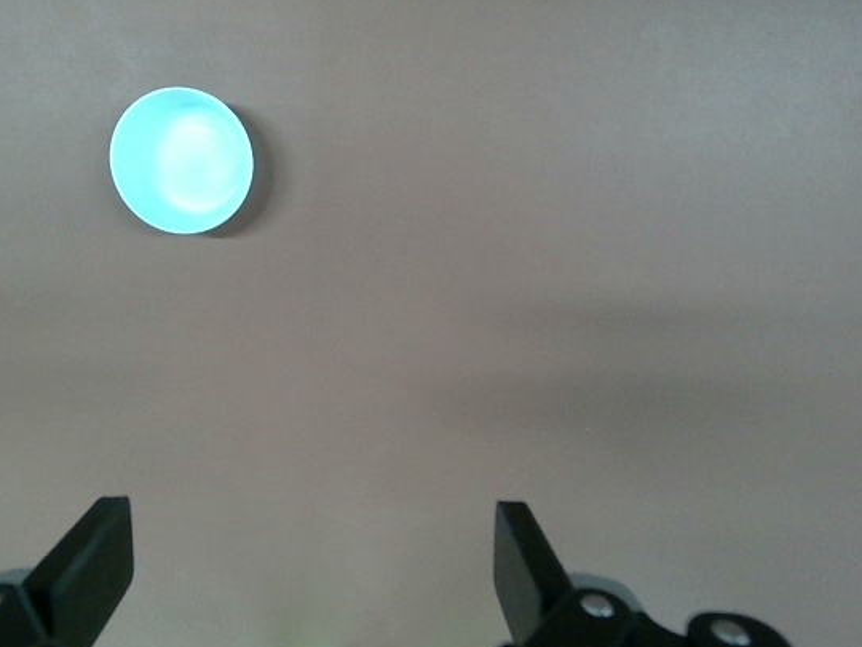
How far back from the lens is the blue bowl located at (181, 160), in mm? About 551 mm from the camera.
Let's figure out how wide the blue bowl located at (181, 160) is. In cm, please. I'd estimate 12.1 cm.
